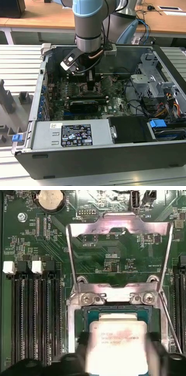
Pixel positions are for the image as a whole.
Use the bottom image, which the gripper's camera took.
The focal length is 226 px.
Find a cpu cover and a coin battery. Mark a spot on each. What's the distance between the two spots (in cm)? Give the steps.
Cpu cover: pixel (119, 220), depth ≈ 17.5 cm
Coin battery: pixel (50, 199), depth ≈ 17.3 cm
Gap in the image plane ≈ 5.6 cm
Depth gap = 17.5 - 17.3 = 0.2 cm
Straight-line distance = sqrt(gap in the image plane^2 + depth gap^2) = sqrt(5.6^2 + 0.2^2) = 5.6 cm
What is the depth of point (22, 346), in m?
0.170
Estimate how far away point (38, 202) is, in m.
0.173
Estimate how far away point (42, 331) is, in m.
0.171
